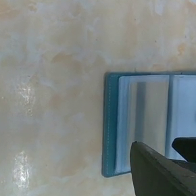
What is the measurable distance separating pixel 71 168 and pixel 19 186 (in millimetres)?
53

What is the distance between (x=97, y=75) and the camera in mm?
278

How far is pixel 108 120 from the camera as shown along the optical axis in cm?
28.5

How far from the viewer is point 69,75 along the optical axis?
0.855ft

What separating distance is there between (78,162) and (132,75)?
0.102m

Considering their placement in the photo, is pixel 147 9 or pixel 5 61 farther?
pixel 147 9

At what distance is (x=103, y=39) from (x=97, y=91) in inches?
1.90

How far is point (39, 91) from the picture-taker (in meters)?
0.244

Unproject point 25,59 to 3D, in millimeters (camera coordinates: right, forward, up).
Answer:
(-59, 234, 32)

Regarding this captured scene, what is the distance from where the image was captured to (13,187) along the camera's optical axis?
9.30 inches

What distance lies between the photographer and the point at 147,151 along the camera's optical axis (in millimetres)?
126

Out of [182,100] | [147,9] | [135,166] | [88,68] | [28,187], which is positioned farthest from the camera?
[182,100]

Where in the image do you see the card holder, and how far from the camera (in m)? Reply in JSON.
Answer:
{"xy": [164, 118], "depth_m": 0.327}

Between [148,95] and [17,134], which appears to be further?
[148,95]

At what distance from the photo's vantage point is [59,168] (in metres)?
0.262

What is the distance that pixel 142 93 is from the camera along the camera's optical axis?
30.9 cm

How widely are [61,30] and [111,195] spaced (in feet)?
0.564

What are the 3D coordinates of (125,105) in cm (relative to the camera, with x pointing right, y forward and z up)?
(2.6, 29.6, -0.8)
